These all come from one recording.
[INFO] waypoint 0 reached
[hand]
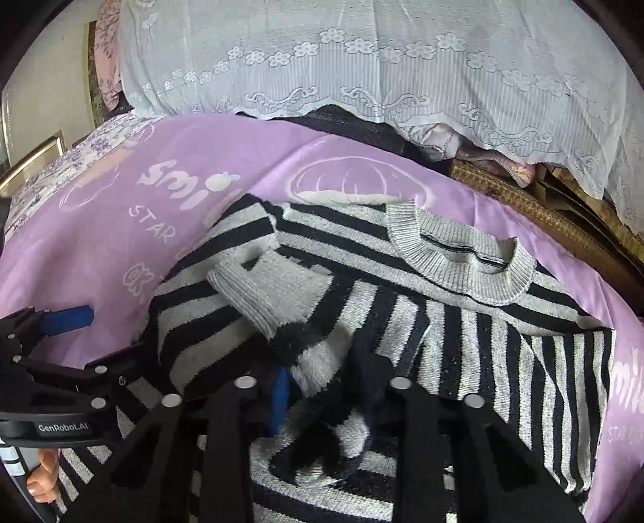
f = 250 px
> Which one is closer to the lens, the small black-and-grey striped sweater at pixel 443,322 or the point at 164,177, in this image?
the small black-and-grey striped sweater at pixel 443,322
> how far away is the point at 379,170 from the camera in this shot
approximately 310 millimetres
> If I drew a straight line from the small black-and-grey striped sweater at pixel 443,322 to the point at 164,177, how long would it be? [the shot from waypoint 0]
approximately 390 millimetres
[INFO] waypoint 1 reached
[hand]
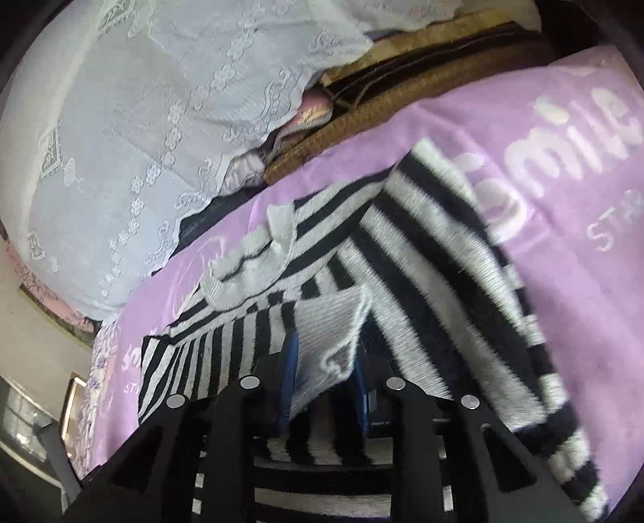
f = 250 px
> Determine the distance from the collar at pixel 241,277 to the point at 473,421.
approximately 242 millimetres
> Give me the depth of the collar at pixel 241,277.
approximately 254 millimetres
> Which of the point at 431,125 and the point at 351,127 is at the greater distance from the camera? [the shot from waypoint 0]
the point at 351,127
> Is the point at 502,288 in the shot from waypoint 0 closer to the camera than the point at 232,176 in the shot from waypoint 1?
yes
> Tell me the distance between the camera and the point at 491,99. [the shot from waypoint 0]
approximately 261 millimetres
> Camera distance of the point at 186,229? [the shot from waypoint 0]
approximately 242 millimetres
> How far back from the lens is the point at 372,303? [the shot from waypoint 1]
approximately 142 millimetres
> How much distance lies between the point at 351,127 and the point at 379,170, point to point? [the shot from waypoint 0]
approximately 222 millimetres
